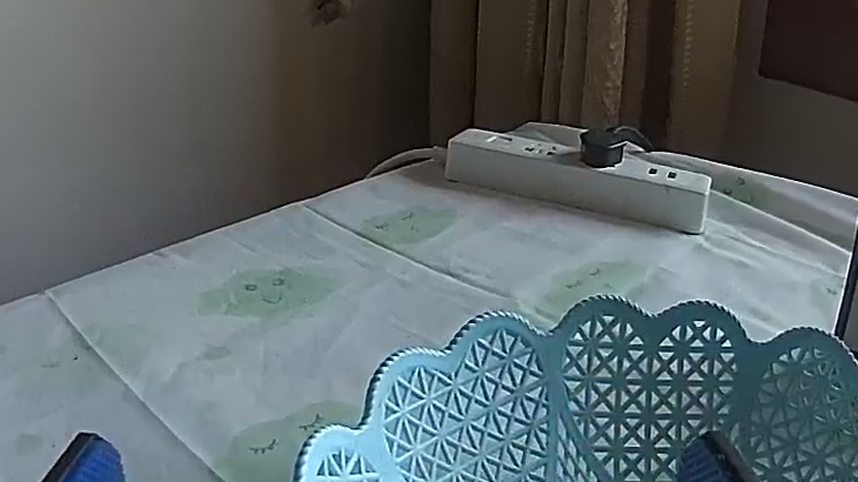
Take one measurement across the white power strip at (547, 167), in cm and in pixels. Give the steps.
Actual span ≈ 18.5 cm
Endpoints: (447, 145), (707, 202)
Apparent span = √((707 - 447)² + (202 - 145)²) = 266 px
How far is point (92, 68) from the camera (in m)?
0.610
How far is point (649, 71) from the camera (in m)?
0.741
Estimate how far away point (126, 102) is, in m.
0.647
